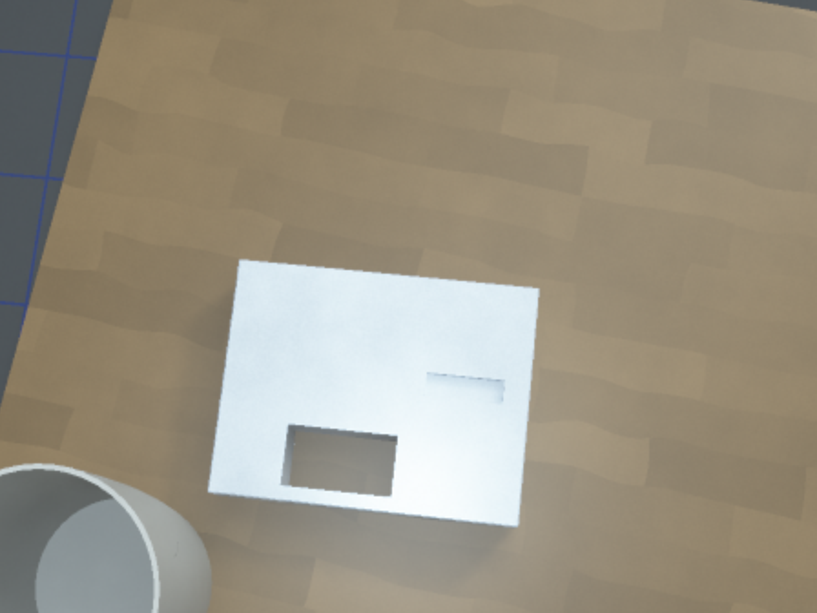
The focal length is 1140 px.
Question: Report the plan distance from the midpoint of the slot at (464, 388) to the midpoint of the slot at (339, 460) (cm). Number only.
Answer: 4.9

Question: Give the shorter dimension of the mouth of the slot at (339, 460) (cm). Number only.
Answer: 2.1

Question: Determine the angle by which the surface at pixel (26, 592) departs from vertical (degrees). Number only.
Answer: 6

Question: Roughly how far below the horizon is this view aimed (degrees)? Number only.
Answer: 78

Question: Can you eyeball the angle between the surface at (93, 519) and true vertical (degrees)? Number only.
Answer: 90

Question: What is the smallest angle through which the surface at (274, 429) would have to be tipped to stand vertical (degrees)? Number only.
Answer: 90

